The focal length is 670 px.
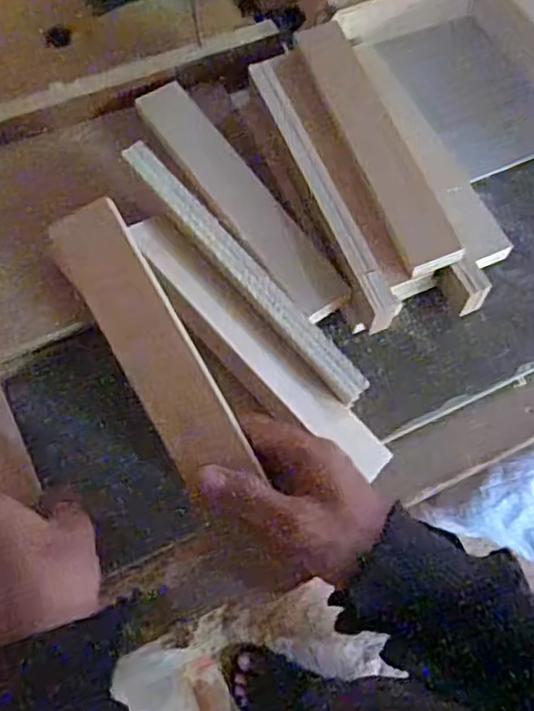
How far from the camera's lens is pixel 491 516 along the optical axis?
1028 millimetres

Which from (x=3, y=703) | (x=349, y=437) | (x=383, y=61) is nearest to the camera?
(x=3, y=703)

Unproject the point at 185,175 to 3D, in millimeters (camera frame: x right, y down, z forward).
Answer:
(-64, -141, 514)

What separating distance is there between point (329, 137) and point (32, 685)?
1.314 ft

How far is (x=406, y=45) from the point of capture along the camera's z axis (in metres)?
0.60

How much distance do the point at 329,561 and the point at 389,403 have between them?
7.17 inches

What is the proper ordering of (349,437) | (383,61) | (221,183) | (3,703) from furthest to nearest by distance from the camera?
(383,61), (221,183), (349,437), (3,703)

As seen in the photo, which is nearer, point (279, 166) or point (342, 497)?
point (342, 497)

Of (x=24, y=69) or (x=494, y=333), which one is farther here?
(x=24, y=69)

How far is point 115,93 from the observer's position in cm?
55.2

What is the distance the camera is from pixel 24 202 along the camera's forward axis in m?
0.53

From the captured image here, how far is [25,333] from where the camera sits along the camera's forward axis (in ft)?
1.59

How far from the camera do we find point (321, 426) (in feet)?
1.47

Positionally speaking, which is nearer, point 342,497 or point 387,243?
point 342,497

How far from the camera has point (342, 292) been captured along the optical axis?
1.578ft

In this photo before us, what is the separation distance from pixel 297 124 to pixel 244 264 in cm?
13.2

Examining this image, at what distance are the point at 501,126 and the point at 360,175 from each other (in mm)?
178

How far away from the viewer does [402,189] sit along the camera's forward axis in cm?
47.9

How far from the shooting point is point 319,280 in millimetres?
483

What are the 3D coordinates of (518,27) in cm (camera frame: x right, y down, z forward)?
(22.1, -28.9, 55.9)

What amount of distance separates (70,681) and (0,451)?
6.27 inches

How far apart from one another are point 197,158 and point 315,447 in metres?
0.27

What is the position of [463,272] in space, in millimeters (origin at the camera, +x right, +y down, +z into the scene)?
(143, -61, 480)
